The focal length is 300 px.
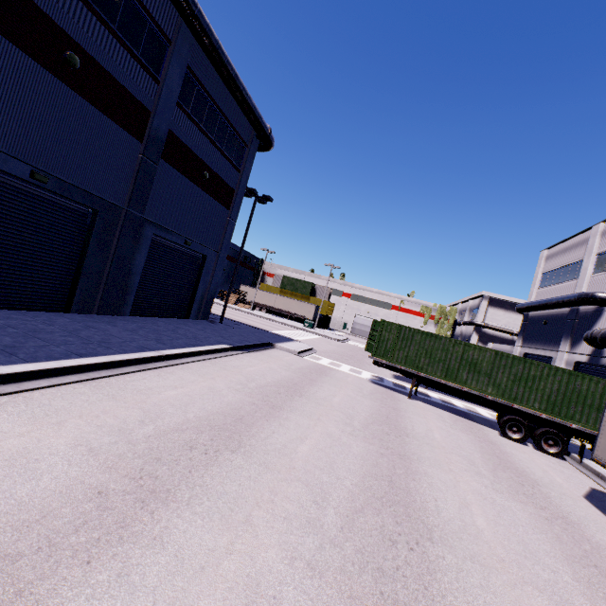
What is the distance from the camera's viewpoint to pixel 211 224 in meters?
19.8

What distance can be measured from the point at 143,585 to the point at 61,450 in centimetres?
271

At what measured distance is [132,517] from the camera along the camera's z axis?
12.5 feet

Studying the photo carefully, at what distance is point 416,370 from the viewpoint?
15.7 metres

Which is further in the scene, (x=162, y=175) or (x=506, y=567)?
(x=162, y=175)

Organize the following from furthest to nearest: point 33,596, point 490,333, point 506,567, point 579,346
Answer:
point 490,333 > point 579,346 > point 506,567 > point 33,596

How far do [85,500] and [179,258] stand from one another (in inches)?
631

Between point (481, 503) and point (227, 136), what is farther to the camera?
point (227, 136)

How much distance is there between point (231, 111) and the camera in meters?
18.7

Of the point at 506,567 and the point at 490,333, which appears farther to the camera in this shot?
the point at 490,333

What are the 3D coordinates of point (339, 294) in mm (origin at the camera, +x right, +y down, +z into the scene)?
(8249, -2035, 68562)

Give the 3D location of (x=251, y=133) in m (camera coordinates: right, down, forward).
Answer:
(-3.63, -11.95, 21.31)

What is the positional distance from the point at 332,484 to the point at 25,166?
13.1m

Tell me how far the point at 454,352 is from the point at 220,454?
42.5 ft

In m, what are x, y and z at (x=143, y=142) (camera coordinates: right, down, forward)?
(-7.15, -7.19, 13.57)

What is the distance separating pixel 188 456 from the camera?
5.40 meters

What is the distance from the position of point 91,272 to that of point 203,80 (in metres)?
11.4

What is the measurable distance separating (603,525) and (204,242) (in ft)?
67.6

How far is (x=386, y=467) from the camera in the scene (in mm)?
7199

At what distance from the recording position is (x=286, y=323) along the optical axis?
4131 centimetres

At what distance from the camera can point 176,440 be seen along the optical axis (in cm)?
580

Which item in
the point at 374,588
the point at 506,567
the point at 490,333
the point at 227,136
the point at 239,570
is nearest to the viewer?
the point at 239,570

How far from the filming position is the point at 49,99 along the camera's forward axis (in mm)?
9992
